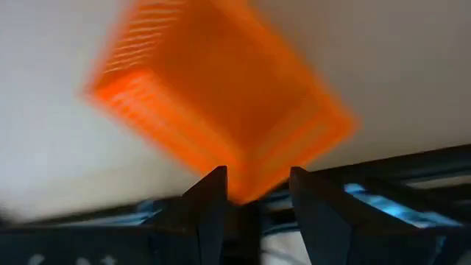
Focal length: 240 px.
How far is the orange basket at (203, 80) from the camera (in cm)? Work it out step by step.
Actual span ≈ 12.7 cm
Edges: (178, 157), (269, 30)
Apparent span = sqrt((269 - 178)^2 + (157 - 30)^2) = 156 px
Depth = focal length * actual span / apparent span = 240 * 12.7 / 156 = 19.5 cm
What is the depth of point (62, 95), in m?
0.235
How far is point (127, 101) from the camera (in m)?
0.180
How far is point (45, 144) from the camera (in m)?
0.274
